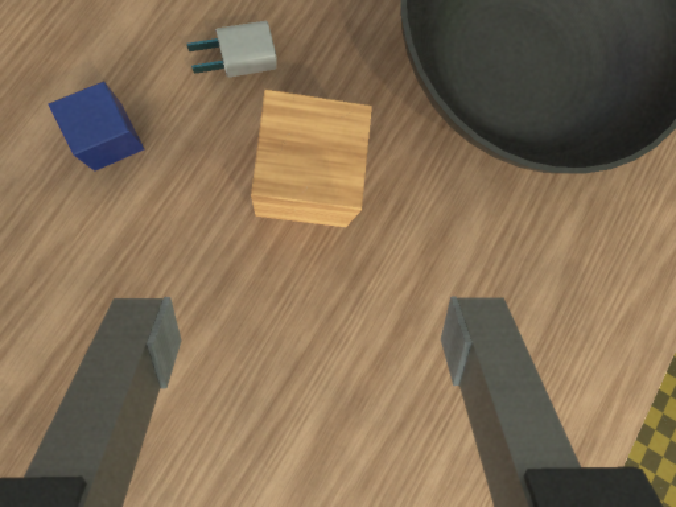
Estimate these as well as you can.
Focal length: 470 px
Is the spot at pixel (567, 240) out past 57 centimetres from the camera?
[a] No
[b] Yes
[a]
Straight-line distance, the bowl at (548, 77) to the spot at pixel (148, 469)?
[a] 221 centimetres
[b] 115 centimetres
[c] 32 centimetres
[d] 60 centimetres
[c]
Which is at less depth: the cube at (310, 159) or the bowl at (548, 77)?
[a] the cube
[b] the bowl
[a]
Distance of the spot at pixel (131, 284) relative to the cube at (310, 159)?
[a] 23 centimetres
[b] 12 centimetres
[b]
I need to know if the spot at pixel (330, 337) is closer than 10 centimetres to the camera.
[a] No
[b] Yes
[a]
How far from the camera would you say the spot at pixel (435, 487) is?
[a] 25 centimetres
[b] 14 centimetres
[a]
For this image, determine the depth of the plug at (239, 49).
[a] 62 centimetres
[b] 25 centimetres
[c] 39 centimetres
[b]
